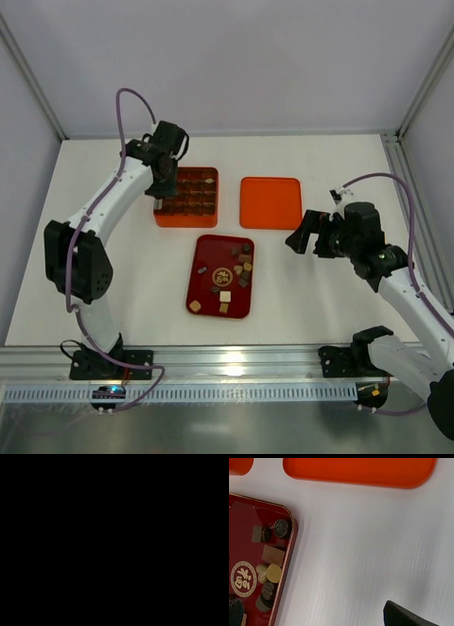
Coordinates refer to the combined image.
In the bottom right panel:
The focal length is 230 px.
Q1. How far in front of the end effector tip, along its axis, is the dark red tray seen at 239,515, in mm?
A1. The dark red tray seen at 239,515 is 221 mm ahead.

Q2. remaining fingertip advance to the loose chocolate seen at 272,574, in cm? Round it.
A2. 12 cm forward.

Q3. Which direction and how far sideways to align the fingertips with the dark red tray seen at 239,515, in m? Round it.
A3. 0.12 m left to line up with the dark red tray seen at 239,515.

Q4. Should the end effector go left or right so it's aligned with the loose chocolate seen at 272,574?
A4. From what I can see, left.

